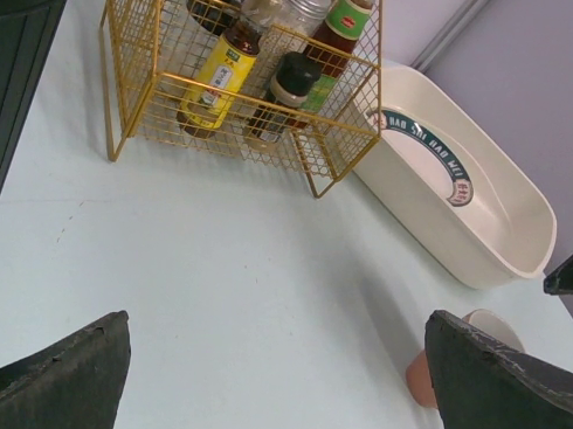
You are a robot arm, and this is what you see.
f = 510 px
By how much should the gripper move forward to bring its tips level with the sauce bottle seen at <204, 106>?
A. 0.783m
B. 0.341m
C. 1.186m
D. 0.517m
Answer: B.
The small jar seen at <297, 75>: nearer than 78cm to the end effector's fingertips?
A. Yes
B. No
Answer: A.
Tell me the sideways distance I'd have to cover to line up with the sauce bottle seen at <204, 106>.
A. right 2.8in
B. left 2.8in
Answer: B.
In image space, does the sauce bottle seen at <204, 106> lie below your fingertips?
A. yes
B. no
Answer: B.
